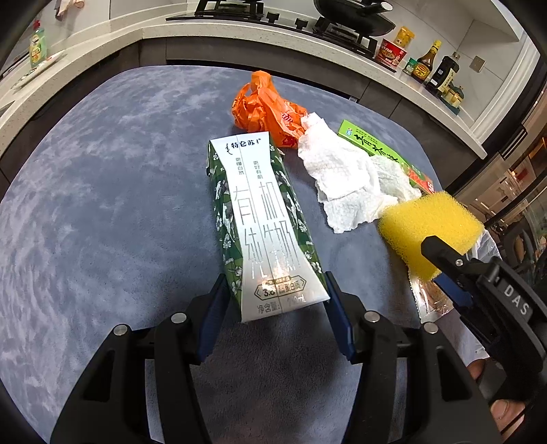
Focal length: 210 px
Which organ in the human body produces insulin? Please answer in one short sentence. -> The pancreas produces insulin.
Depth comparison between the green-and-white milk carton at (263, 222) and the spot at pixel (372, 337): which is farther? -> the green-and-white milk carton at (263, 222)
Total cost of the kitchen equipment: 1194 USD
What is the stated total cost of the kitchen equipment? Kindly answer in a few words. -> 1194 USD
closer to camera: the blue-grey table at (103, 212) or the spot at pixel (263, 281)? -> the spot at pixel (263, 281)
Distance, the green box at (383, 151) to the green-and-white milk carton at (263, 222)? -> about 193 mm
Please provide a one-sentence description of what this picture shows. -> A black gripper is positioned at a green-and-white carton above a dark blue-grey surface scattered with various items, with a kitchen counter in the background.
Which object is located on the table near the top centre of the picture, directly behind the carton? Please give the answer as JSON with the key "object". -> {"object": "orange plastic bag"}
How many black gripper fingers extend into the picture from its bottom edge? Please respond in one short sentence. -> There are two black gripper fingers.
